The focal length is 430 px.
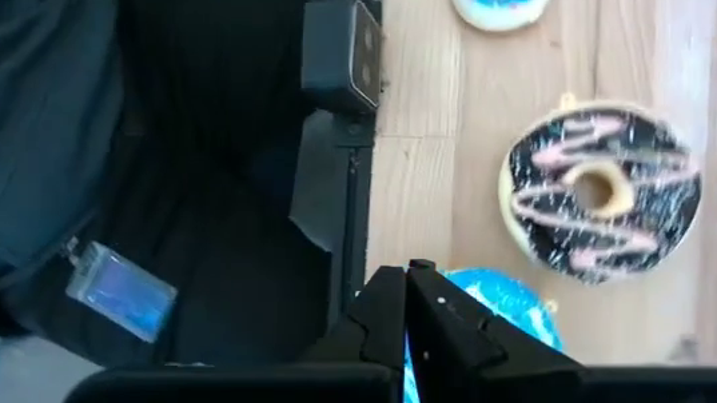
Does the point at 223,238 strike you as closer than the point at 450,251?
No

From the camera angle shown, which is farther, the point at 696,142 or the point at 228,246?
the point at 228,246

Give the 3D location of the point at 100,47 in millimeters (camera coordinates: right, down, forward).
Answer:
(-243, -145, 406)

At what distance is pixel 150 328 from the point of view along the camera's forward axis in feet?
1.408

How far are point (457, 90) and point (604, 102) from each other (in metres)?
0.069

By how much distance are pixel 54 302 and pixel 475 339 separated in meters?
0.517

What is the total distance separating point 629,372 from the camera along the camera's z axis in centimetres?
3.4

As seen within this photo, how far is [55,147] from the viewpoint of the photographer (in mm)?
390

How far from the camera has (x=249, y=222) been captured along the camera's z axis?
1.448ft

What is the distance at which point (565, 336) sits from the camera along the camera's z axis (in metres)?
0.202

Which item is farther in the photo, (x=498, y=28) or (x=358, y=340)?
(x=498, y=28)

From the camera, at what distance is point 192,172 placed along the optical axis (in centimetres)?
44.7

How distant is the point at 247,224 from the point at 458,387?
1.309 feet

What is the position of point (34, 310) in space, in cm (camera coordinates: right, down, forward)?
(-34.6, 11.6, 45.8)

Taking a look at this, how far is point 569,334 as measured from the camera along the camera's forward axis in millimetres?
201

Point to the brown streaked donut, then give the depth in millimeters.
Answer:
(601, 194), 186 millimeters

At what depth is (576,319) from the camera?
201 millimetres

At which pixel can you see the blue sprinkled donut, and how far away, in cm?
(514, 302), 18.6 cm

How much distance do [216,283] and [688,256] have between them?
381 millimetres
